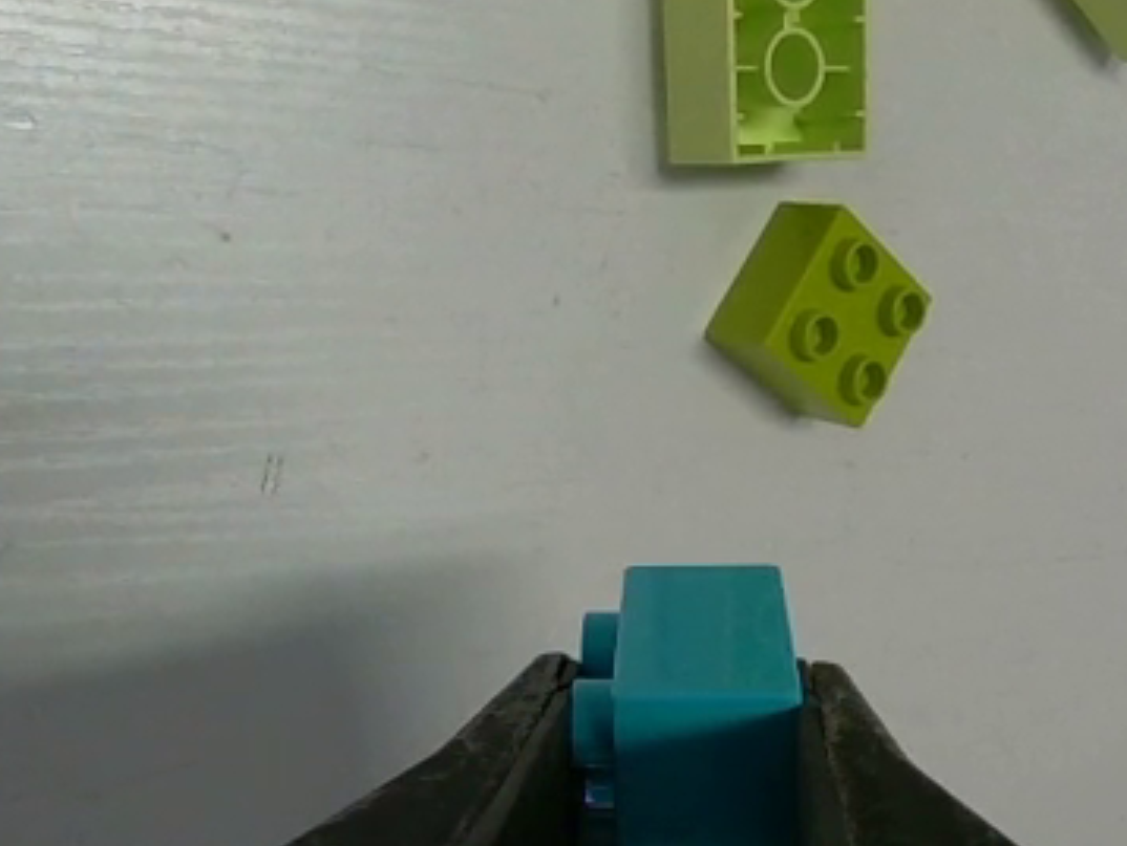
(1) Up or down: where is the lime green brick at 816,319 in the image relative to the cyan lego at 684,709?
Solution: Up.
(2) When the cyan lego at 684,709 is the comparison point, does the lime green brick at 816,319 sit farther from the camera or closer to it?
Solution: Farther.
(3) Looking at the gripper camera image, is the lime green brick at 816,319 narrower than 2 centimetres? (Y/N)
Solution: N.
